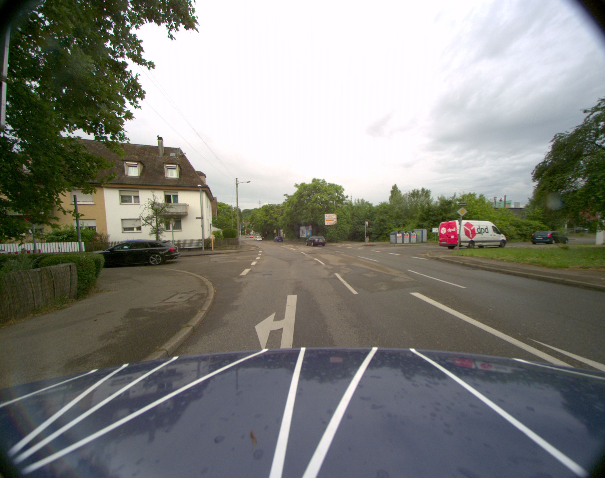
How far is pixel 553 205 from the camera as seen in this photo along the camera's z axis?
11.6 meters

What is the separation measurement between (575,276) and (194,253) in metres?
22.2

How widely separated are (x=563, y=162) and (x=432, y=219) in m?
22.7

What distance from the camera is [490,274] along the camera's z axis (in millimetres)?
8753

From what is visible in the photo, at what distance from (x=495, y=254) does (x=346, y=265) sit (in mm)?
9771

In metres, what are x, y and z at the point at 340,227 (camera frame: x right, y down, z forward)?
(5.94, -2.24, 34.12)

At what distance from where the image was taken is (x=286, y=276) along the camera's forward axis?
8769 mm

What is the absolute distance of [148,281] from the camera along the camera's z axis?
770 centimetres

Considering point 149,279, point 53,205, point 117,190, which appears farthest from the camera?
point 117,190

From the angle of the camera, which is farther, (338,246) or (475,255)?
(338,246)

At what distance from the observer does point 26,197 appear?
5.27 metres

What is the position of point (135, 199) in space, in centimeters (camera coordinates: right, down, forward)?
(-1732, -429, 2194)

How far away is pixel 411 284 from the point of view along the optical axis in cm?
722

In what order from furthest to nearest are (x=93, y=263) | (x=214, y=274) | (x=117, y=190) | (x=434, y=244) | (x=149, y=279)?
1. (x=434, y=244)
2. (x=117, y=190)
3. (x=214, y=274)
4. (x=149, y=279)
5. (x=93, y=263)

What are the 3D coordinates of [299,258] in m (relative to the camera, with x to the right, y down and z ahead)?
(-0.32, 1.25, 15.38)

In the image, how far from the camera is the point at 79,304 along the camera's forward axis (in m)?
5.12

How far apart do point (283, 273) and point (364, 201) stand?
1793 inches

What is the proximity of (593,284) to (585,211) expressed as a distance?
7.33m

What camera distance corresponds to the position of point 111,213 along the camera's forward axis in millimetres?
20997

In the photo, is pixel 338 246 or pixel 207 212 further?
pixel 338 246

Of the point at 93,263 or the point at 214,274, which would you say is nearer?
the point at 93,263

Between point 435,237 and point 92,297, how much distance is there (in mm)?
35096

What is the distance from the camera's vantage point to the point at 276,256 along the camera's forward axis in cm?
1725
